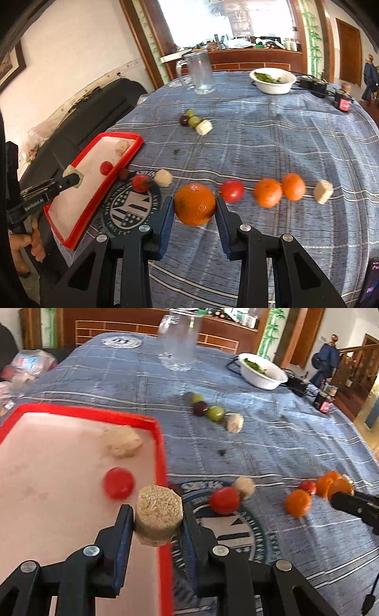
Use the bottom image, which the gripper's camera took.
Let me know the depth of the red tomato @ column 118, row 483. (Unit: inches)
About 7.5 in
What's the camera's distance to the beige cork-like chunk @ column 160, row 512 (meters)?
About 0.104 m
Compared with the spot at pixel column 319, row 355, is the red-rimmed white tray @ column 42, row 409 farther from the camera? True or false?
False
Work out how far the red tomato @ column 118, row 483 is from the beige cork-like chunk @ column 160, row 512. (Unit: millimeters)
About 102 mm
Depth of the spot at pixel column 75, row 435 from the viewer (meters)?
About 0.246 m
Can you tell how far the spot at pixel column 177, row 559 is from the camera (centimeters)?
About 18.2 cm
